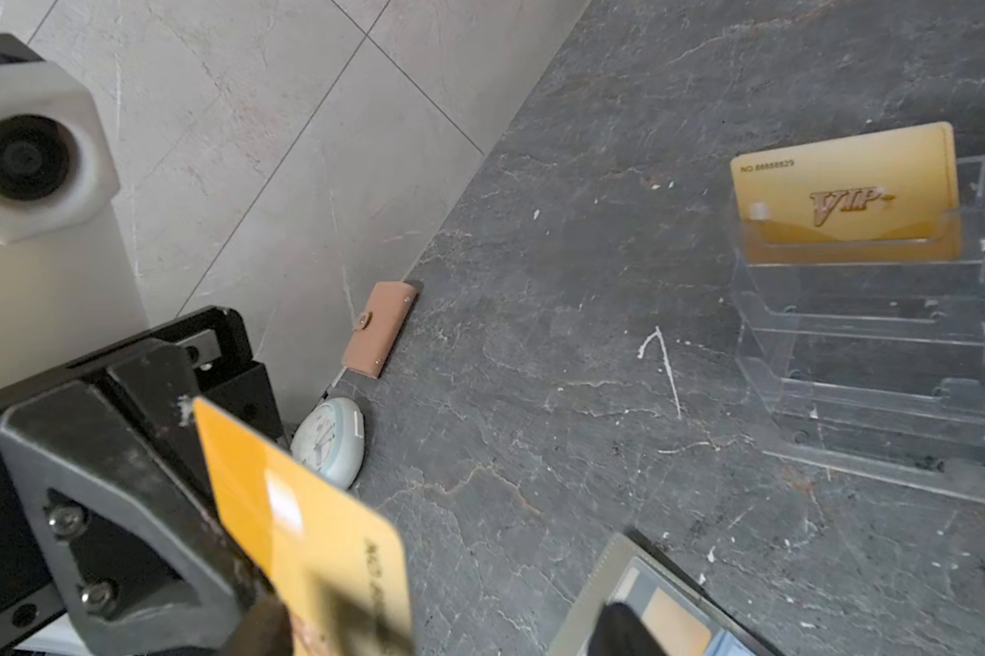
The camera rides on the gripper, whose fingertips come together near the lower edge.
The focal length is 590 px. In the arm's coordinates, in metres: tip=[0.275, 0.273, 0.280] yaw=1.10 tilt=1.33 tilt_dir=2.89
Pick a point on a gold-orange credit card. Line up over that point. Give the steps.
Gold-orange credit card: pixel (323, 546)
Going straight down, the gripper lands at: (452, 626)
Gap right in the picture: about -0.001 m
Gap up in the picture: about 0.004 m
Picture right, in the arm's axes = (cos(yaw), sin(yaw)) = (cos(1.10), sin(1.10)) = (0.454, 0.891)
Picture up, in the arm's axes = (-sin(yaw), cos(yaw)) = (-0.891, 0.454)
Move = gap right * picture right + gap up * picture up = -0.001 * (0.454, 0.891) + 0.004 * (-0.891, 0.454) = (-0.004, 0.001) m
New position = tip + move = (0.275, 0.273) + (-0.004, 0.001) = (0.271, 0.274) m
Distance to move = sqrt((-0.004)^2 + 0.001^2) = 0.004 m
Lined up before the move (within 0.02 m)? 0.004 < 0.02, so yes
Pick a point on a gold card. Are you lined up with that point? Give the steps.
Gold card: pixel (862, 188)
Going straight down, the gripper lands at: (452, 626)
Gap right in the picture: about 0.101 m
Gap up in the picture: about 0.186 m
Picture right, in the arm's axes = (cos(yaw), sin(yaw)) = (cos(1.10), sin(1.10)) = (0.454, 0.891)
Picture up, in the arm's axes = (-sin(yaw), cos(yaw)) = (-0.891, 0.454)
Move = gap right * picture right + gap up * picture up = 0.101 * (0.454, 0.891) + 0.186 * (-0.891, 0.454) = (-0.120, 0.174) m
New position = tip + move = (0.275, 0.273) + (-0.120, 0.174) = (0.155, 0.447) m
Distance to move = sqrt((-0.120)^2 + 0.174^2) = 0.211 m
Lined up (within 0.02 m)? 0.211 >= 0.02, so no
